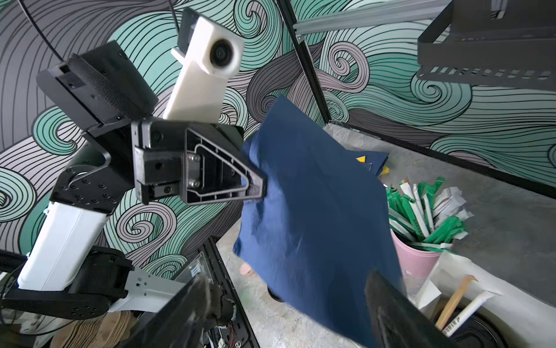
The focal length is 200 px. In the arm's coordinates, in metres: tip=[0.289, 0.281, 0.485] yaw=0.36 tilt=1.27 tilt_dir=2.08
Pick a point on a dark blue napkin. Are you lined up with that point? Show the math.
Dark blue napkin: at (316, 211)
Where the gripper would land if lowered straight down: (303, 296)
Error right in the image ≈ 0.015 m
Error up in the image ≈ 0.046 m
Image right, in the arm's axes = (cos(yaw), sin(yaw)) = (cos(0.36), sin(0.36)) = (0.936, 0.352)
Image up, in the arm's axes = (-sin(yaw), cos(yaw)) = (-0.352, 0.936)
Move = error right × image right + error up × image up = 0.015 × (0.936, 0.352) + 0.046 × (-0.352, 0.936) = (-0.002, 0.048) m
Goal = tip + move = (0.289, 0.281) + (-0.002, 0.048) = (0.287, 0.329) m
Length of the move = √((-0.002)² + 0.048²) = 0.048 m
Lined up (within 0.02 m)? 0.048 ≥ 0.02, so no
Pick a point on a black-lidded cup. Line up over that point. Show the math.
Black-lidded cup: at (469, 328)
Where the gripper would land if lowered straight down: (303, 296)
Error right in the image ≈ 0.140 m
Error up in the image ≈ 0.010 m (measured parallel to the ground, though from here the point appears below the landing spot)
Image right, in the arm's axes = (cos(yaw), sin(yaw)) = (cos(0.36), sin(0.36)) = (0.936, 0.352)
Image up, in the arm's axes = (-sin(yaw), cos(yaw)) = (-0.352, 0.936)
Move = error right × image right + error up × image up = 0.140 × (0.936, 0.352) + 0.010 × (-0.352, 0.936) = (0.128, 0.059) m
Goal = tip + move = (0.289, 0.281) + (0.128, 0.059) = (0.417, 0.340) m
Length of the move = √(0.128² + 0.059²) = 0.141 m
Lined up to begin with (within 0.02 m)? 0.141 ≥ 0.02, so no
